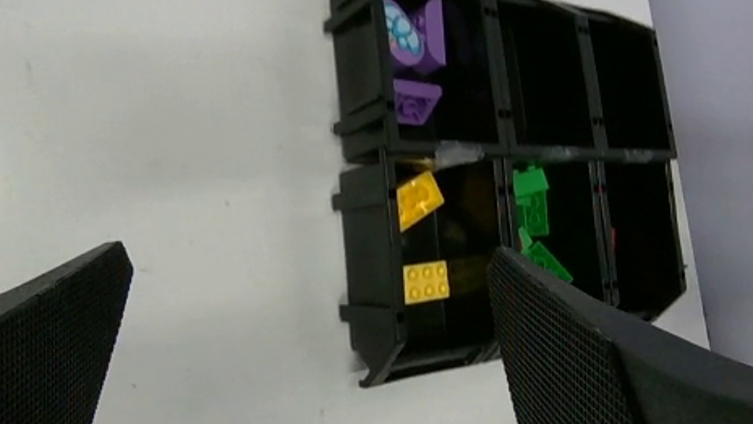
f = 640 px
Input: How far does the camera sit from the tray at <358, 228>? Measure in mm. Leave out the unit.
Output: 496
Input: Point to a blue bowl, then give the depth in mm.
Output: Not in the image.
